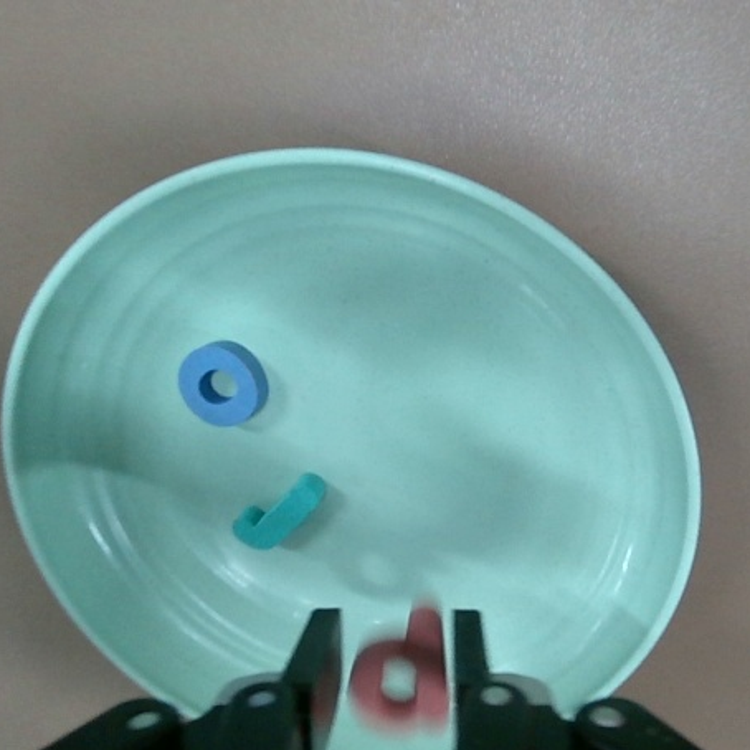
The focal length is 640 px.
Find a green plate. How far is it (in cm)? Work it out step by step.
Location: (465, 316)
Edges: (20, 330), (684, 582)
Apparent span = sqrt((684 - 20)^2 + (582 - 330)^2) = 710 px
Physical span: about 19.2 cm
Depth = focal length * physical span / apparent span = 640 * 19.2 / 710 = 17.3 cm
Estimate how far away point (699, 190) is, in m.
0.166
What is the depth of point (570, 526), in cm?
19.9
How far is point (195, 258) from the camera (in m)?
0.175
